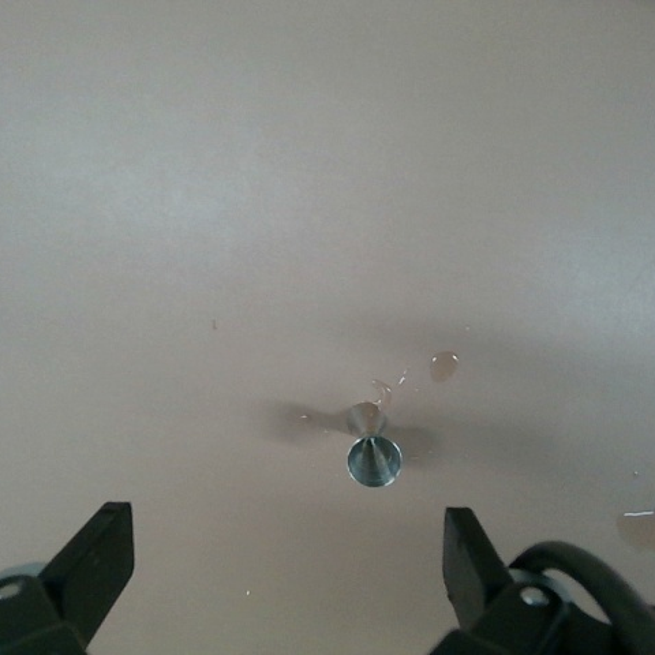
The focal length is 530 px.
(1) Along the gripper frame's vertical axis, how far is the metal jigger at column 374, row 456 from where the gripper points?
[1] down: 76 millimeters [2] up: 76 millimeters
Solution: [1] down: 76 millimeters
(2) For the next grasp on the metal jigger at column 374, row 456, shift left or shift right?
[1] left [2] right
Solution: [2] right
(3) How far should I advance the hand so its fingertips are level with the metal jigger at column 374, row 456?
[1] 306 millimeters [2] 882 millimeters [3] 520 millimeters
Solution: [1] 306 millimeters
